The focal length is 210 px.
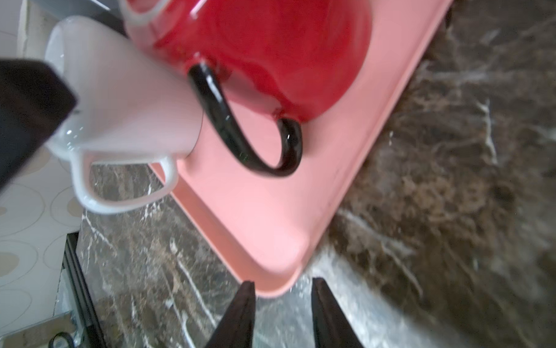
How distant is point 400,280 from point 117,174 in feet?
1.22

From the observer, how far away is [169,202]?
224 millimetres

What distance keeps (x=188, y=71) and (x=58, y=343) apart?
1.674ft

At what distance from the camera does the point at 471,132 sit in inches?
3.36

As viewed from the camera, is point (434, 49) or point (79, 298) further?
point (79, 298)

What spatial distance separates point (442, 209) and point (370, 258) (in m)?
0.04

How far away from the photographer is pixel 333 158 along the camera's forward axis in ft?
0.39

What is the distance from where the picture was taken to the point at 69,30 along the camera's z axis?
4.96 inches

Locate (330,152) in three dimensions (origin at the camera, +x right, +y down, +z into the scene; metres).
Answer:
(0.031, -0.011, 0.118)

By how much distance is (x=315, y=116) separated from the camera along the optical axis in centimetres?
12.2

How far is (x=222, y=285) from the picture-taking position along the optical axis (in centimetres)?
17.2

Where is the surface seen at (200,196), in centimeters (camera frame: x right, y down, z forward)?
(-7.0, 1.9, 18.9)

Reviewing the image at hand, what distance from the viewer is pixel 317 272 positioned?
0.12 meters

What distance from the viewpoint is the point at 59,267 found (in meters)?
0.48

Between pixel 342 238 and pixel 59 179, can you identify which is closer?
pixel 342 238

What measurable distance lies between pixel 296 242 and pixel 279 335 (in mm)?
62

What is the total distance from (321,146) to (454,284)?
0.09 metres

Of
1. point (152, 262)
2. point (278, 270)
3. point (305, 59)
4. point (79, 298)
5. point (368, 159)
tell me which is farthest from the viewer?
point (79, 298)

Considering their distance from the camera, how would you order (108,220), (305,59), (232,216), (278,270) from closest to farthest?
(305,59) < (278,270) < (232,216) < (108,220)

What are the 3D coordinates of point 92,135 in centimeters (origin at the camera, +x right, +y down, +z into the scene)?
(-11.7, -2.3, 13.2)

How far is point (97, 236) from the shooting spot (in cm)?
35.5

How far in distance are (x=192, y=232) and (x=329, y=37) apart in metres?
0.19

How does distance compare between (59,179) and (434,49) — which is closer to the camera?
(434,49)
